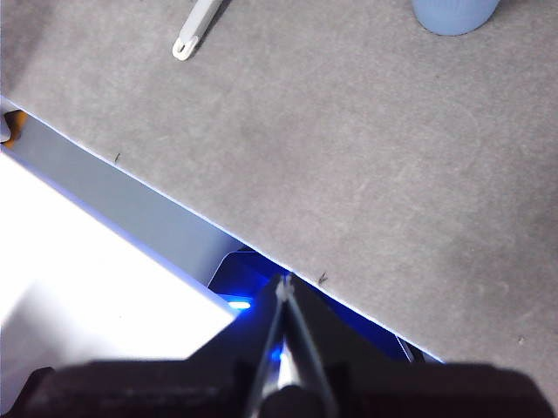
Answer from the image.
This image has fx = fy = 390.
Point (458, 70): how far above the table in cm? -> 0 centimetres
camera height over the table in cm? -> 28 centimetres
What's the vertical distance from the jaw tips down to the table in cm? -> 15 centimetres
